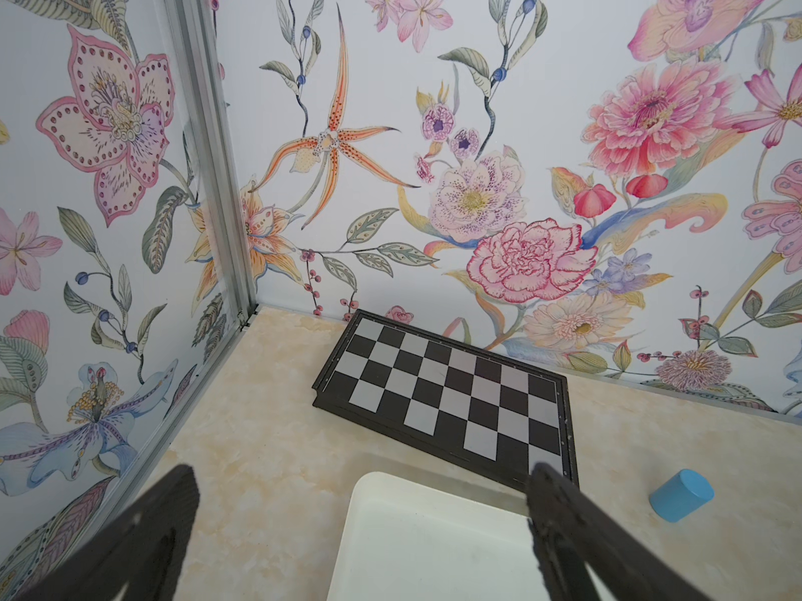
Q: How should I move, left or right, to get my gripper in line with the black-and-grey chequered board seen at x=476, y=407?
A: Right, that's it.
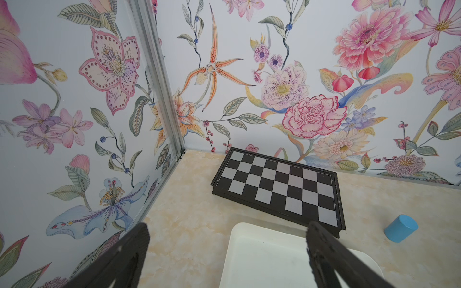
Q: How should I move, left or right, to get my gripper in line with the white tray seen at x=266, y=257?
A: Right, that's it.
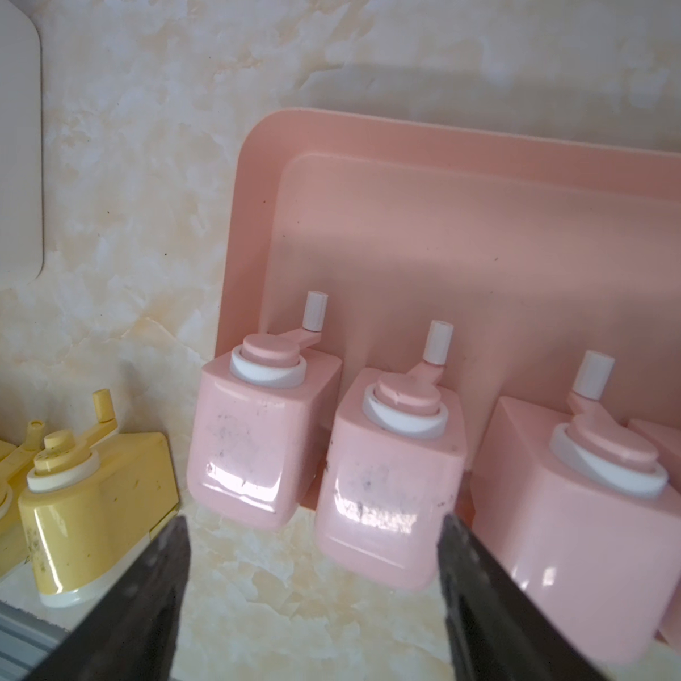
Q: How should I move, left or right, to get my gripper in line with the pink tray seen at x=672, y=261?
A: Right, that's it.
